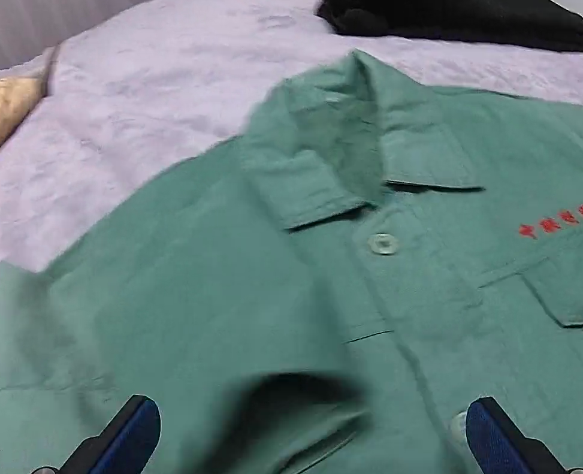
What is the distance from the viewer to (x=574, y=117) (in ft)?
0.874

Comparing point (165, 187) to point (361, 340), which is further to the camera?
point (165, 187)

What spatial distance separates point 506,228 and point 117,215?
0.283 m

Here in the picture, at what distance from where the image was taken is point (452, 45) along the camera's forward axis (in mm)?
373

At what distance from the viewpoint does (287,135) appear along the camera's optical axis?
0.274 metres

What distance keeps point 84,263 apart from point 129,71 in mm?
377

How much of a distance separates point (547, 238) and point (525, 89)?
0.211m

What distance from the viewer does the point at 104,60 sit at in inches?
22.43

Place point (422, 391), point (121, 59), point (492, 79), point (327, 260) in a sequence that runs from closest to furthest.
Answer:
point (422, 391), point (327, 260), point (492, 79), point (121, 59)

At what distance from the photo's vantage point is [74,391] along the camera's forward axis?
7.07 inches

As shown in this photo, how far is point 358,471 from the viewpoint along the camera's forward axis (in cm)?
13.8

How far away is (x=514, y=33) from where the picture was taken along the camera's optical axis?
0.371 m

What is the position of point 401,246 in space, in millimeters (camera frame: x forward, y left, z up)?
(209, -64, -5)

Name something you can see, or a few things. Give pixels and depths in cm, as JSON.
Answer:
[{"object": "lilac bedspread", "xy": [158, 81], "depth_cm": 43.4}, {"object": "green short-sleeved shirt", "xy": [428, 302], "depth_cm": 18.4}, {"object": "black garment", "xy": [452, 8], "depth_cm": 37.2}]

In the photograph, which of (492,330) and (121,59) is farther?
(121,59)

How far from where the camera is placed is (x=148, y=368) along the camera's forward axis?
18.7 centimetres

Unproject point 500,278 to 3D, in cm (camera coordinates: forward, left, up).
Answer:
(18.3, -11.8, -2.1)

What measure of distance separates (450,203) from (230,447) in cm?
19.3
